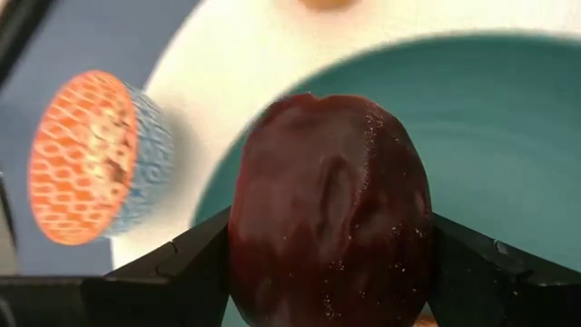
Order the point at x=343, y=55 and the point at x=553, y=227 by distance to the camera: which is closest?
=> the point at x=553, y=227
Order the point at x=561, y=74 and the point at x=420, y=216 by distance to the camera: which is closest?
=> the point at x=420, y=216
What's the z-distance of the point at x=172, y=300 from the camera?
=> ~5.8 centimeters
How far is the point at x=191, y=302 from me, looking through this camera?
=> ~6.6 centimeters
